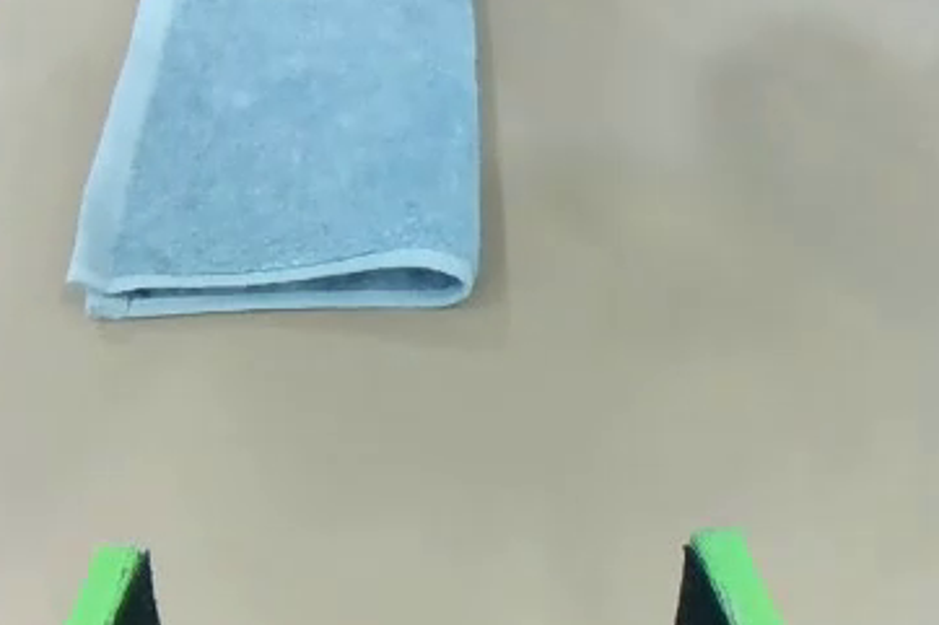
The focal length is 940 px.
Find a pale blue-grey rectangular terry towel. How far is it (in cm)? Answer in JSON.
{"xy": [284, 164], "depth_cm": 42.3}
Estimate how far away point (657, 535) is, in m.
0.33
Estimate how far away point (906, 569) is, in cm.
32.0
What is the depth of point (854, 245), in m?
0.40
